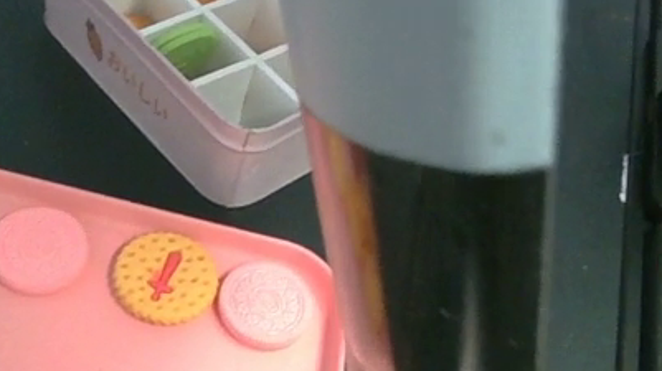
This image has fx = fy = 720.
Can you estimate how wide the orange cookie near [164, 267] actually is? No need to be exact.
5 centimeters
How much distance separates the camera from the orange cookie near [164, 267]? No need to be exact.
33 centimeters
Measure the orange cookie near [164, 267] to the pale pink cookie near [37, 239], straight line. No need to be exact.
6 centimeters
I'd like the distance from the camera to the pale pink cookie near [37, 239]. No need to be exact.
32 centimeters
